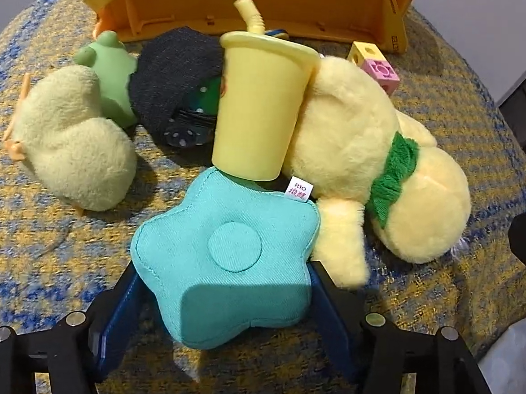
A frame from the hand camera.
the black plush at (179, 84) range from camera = 11.3 centimetres.
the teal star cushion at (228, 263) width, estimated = 7.5 centimetres.
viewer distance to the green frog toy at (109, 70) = 14.2 centimetres.
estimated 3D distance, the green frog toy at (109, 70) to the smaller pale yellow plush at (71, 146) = 6.0 centimetres.
